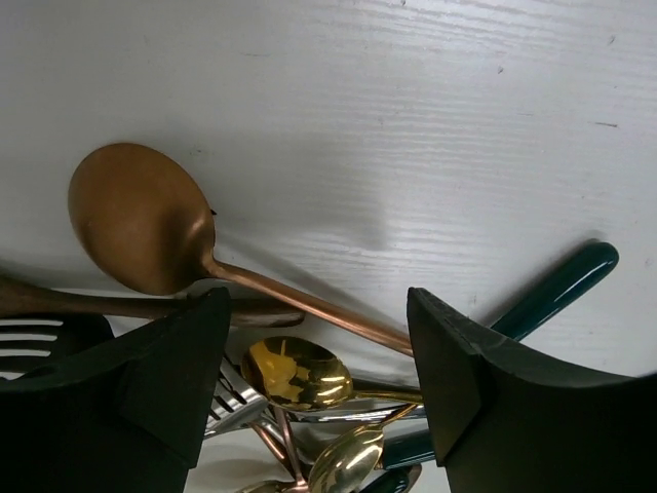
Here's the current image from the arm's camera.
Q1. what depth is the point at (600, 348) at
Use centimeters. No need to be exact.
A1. around 21 centimeters

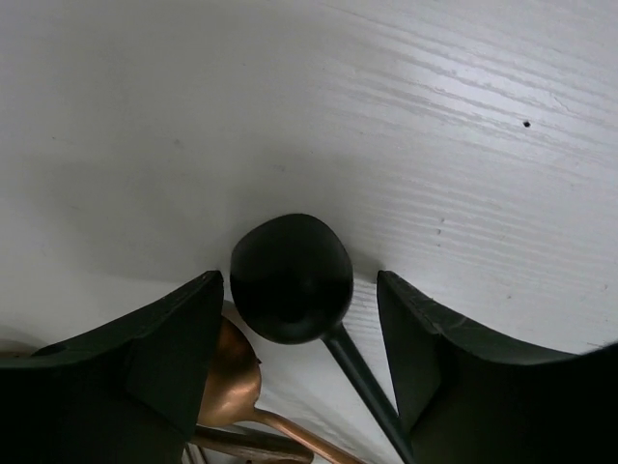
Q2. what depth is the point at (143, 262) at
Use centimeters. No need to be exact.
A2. around 15 centimeters

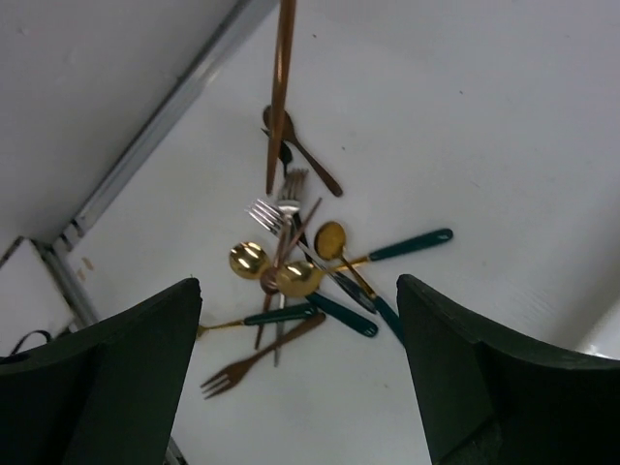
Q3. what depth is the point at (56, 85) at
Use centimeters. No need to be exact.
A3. around 54 centimeters

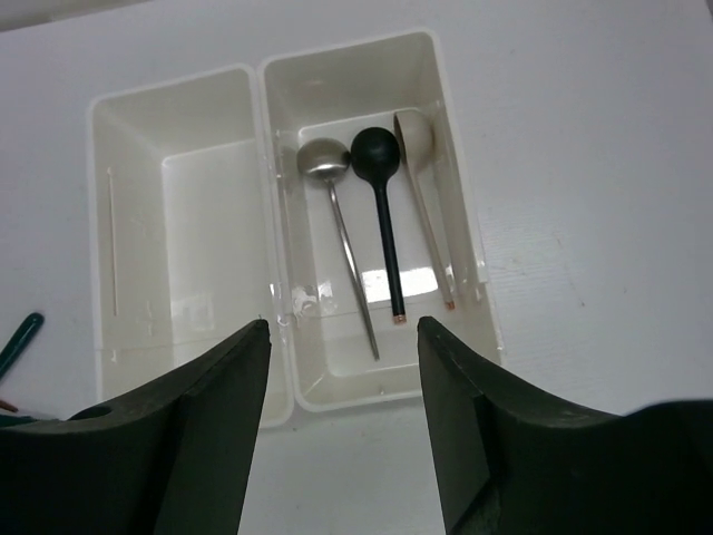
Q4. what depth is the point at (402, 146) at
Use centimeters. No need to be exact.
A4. around 38 centimeters

